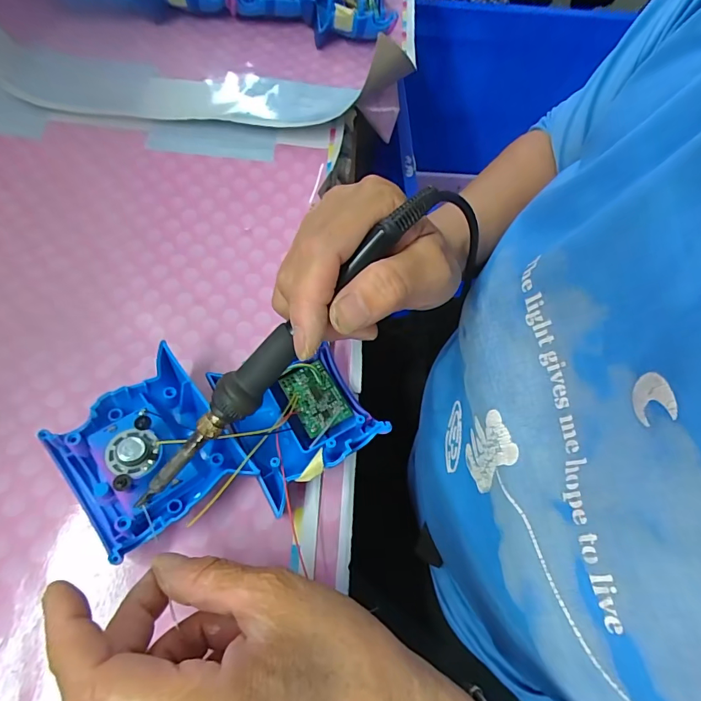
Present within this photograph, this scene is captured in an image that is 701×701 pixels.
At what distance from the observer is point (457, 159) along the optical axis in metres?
0.970

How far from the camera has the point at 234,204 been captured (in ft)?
1.147

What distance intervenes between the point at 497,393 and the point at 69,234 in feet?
1.834

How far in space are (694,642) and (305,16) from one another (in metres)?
0.553

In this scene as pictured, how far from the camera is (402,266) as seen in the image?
193mm

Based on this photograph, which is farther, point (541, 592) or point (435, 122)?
point (435, 122)

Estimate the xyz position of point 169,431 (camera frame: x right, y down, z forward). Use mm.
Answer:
(-105, 47, 250)

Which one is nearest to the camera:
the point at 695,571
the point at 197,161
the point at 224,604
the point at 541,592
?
the point at 695,571

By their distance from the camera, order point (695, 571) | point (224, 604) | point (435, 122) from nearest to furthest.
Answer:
point (695, 571) < point (224, 604) < point (435, 122)

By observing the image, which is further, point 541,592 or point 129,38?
point 129,38

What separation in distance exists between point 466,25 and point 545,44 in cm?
16.1

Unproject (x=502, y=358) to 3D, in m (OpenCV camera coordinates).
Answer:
(0.087, 0.005, 0.247)

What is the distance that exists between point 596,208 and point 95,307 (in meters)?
0.321

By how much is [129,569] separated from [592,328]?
273mm

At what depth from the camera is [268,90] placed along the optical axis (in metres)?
0.391

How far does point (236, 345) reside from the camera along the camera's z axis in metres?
0.303

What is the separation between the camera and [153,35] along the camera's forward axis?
1.366 ft

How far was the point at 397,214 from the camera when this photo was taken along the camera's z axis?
0.192 metres

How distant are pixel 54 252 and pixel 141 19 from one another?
0.281 metres

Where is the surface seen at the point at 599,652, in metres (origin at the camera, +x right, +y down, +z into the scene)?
(0.102, 0.123, 0.176)

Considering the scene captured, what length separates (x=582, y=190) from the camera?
22.2cm

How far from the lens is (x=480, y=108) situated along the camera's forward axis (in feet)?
2.863
